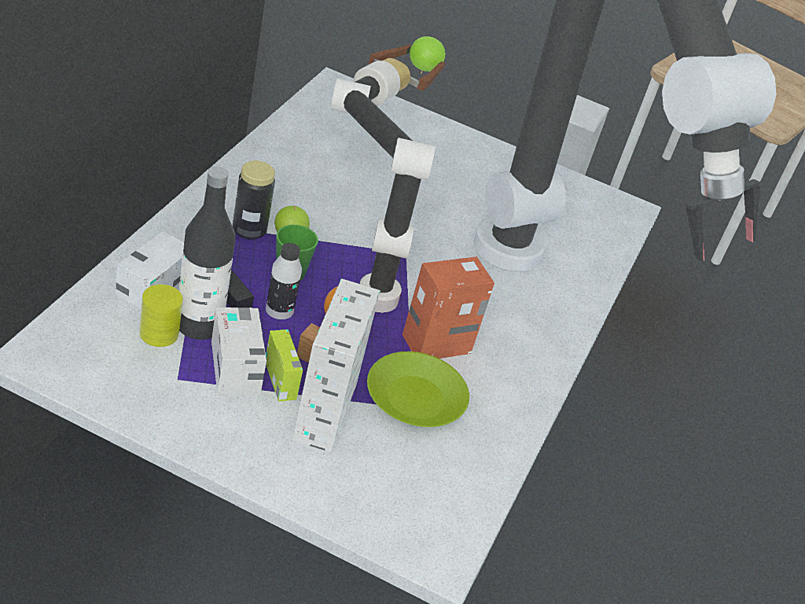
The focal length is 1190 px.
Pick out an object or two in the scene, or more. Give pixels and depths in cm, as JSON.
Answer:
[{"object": "bottle", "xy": [207, 259], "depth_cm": 178.6}, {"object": "plate", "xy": [418, 389], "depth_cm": 190.3}]

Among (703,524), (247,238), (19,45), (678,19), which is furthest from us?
(703,524)

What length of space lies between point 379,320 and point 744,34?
3.299 m

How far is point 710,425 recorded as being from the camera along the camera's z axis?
2.993m

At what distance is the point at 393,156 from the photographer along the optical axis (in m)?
1.885

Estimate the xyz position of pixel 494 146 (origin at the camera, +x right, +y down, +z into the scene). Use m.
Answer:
(0.195, -0.327, 2.503)

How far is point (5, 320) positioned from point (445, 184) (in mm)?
872

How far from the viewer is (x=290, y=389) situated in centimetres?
181.6

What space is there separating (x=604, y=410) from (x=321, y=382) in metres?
1.420

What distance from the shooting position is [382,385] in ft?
6.189

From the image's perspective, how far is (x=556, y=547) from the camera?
8.516 ft

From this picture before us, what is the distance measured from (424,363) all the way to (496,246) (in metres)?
0.348

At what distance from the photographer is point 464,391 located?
1.896 m

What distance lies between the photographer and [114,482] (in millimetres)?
2486

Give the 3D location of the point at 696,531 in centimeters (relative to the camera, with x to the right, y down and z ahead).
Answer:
(67.3, 52.4, 271.6)

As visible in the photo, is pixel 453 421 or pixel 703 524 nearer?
pixel 453 421

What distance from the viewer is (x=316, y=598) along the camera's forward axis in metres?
2.373

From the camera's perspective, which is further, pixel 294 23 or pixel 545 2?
pixel 545 2
